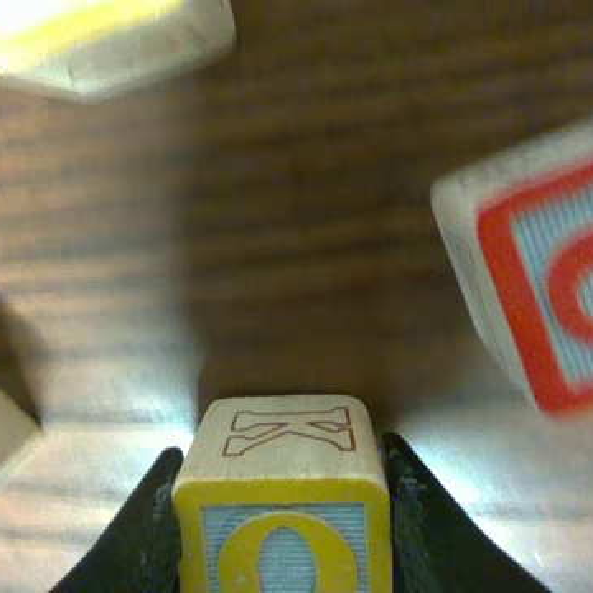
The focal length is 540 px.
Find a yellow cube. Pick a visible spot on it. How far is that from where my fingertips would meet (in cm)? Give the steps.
Where the fingertips would meet: pixel (265, 490), depth ≈ 9.5 cm
Yellow cube: pixel (280, 491), depth ≈ 7.6 cm
Forward = object depth − fingertip depth = 7.6 − 9.5 = -1.9 cm
Right of the fingertips ≈ 0.2 cm
Down from the fingertips ≈ -0.7 cm
Straight-line distance = √(forward² + right² + down²) = √((-1.9)² + 0.2² + (-0.7)²) = 2.0 cm
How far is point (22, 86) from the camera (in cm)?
9.5
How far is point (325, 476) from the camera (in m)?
0.076
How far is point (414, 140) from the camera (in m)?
0.089
